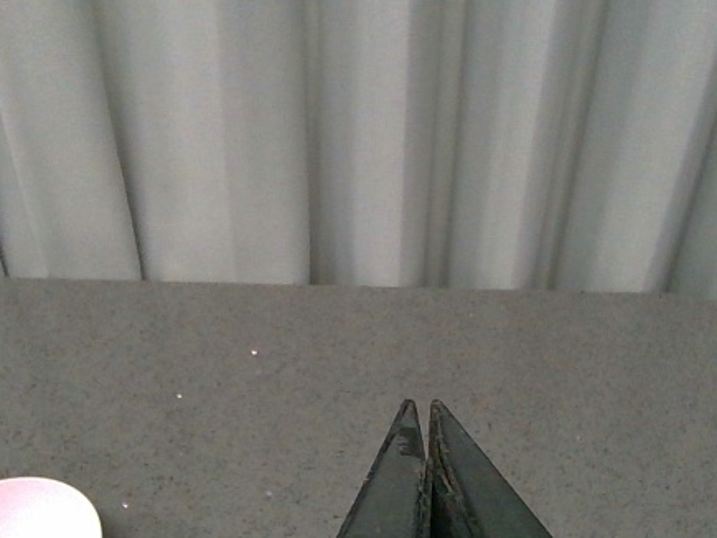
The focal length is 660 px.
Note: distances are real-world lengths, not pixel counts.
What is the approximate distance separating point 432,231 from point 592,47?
0.235 metres

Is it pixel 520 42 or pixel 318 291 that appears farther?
pixel 318 291

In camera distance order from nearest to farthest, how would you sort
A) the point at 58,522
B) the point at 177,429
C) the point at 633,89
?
1. the point at 58,522
2. the point at 177,429
3. the point at 633,89

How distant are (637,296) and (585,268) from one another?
62 mm

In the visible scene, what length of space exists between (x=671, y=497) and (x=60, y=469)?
43.2 centimetres

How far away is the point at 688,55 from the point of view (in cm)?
57.1

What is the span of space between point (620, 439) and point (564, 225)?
276 millimetres

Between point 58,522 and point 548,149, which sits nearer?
point 58,522

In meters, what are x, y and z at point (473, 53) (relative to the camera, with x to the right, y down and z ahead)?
(0.106, -0.198, 0.606)

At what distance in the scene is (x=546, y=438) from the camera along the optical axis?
1.643ft

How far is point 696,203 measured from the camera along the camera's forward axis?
704mm

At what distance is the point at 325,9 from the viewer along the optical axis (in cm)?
56.9

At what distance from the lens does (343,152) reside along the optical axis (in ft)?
2.079

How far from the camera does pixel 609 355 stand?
593mm

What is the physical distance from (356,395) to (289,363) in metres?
0.071

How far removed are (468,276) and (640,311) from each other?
0.177m

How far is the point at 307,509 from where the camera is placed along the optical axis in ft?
1.443

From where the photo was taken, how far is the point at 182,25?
550 mm

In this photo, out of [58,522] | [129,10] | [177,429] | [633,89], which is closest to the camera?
[58,522]

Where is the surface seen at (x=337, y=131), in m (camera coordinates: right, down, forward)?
(-0.020, -0.131, 0.624)

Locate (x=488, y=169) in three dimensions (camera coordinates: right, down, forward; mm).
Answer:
(128, -98, 650)

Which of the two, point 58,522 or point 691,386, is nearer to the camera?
point 58,522

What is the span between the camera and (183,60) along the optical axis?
56.7cm
